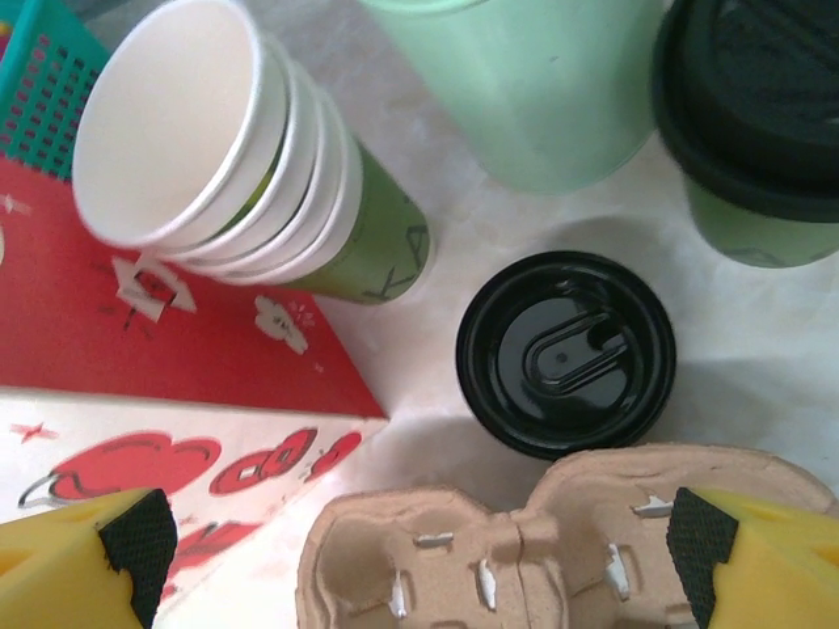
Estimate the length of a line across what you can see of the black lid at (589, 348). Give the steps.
True span ≈ 8.9 cm
Endpoints: (458, 374), (671, 332)
Apparent span = sqrt((671 - 458)^2 + (374 - 332)^2) = 217 px
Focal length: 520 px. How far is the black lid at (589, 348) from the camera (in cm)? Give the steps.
Depth = focal length * true span / apparent span = 520 * 8.9 / 217 = 21.3 cm
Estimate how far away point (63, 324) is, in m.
0.146
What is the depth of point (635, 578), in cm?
21.8
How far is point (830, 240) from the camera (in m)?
0.166
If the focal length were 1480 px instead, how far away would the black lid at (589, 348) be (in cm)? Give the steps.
Depth = focal length * true span / apparent span = 1480 * 8.9 / 217 = 60.7 cm
